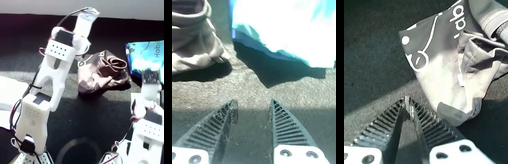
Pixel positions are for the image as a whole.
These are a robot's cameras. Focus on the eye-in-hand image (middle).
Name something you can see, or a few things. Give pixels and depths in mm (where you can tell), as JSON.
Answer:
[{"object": "blue shirt", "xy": [288, 31]}, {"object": "grey shirt", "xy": [175, 41], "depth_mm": 167}]

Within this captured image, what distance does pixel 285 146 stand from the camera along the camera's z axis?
0.080 meters

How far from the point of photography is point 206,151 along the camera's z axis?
80 millimetres

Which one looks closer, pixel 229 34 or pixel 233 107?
pixel 233 107

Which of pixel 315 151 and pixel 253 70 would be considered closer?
pixel 315 151

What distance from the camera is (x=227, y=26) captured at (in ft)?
0.721

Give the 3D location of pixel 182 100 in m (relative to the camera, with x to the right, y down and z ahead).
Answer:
(-0.089, 0.022, 0.187)

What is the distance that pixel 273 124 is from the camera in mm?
104

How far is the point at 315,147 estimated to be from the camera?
8.1 centimetres

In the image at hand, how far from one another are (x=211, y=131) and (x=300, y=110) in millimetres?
153

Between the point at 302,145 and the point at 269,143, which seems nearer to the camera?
the point at 302,145

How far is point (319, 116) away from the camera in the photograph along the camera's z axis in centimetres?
22.2

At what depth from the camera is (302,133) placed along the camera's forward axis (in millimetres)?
95

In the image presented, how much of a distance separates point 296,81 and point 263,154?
0.108 metres

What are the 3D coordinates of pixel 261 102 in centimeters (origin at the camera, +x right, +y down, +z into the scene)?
(1.0, 2.7, 20.8)

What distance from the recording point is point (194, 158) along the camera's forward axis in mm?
72

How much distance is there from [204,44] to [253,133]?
0.127 meters

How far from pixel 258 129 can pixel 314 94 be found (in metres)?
0.094
